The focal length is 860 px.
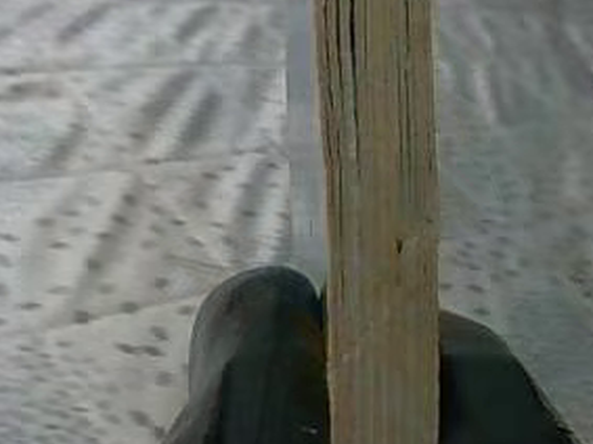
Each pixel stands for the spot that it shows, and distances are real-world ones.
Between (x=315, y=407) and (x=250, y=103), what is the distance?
19.66 inches

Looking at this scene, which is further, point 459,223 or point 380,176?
point 459,223

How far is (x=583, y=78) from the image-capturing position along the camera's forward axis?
2.573ft

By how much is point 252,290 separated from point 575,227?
503 millimetres

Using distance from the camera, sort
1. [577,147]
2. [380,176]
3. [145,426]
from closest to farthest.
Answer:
[380,176] < [145,426] < [577,147]

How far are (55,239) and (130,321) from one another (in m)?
0.061

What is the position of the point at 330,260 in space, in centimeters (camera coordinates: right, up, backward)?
(0.3, -0.3, -6.5)

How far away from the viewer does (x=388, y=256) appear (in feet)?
0.210

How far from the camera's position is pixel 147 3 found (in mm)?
641

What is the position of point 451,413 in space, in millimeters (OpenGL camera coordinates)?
(12, -15, -66)

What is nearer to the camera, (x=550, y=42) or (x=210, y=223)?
(x=210, y=223)

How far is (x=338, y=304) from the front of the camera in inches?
2.50

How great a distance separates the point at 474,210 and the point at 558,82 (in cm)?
28.1

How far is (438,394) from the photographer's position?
6.8 centimetres

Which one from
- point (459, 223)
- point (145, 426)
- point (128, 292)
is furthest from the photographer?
point (459, 223)

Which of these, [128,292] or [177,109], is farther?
[177,109]

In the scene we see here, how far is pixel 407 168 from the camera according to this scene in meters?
0.066

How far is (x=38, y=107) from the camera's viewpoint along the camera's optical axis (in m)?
0.484

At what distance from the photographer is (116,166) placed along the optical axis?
0.456 m

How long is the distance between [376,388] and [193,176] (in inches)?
16.28

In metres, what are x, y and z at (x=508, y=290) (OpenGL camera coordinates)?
(0.117, -0.038, -0.469)

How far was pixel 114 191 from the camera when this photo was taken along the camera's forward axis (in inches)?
17.24

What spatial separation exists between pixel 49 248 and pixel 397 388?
34.8cm
